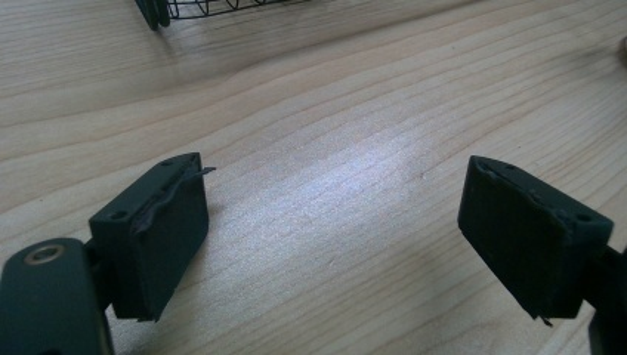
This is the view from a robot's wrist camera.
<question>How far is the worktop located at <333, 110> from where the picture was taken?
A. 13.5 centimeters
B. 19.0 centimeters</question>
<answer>A. 13.5 centimeters</answer>
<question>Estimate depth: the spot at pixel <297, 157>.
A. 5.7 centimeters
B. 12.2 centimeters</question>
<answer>B. 12.2 centimeters</answer>
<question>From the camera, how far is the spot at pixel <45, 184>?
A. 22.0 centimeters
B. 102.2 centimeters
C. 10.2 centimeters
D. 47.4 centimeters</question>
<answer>C. 10.2 centimeters</answer>
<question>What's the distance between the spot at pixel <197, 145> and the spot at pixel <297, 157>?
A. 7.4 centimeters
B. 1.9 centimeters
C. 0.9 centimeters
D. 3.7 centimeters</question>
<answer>D. 3.7 centimeters</answer>
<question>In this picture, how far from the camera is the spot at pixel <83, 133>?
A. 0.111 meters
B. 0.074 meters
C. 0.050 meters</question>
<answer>A. 0.111 meters</answer>
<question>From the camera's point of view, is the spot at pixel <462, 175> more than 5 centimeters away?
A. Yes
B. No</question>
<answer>A. Yes</answer>
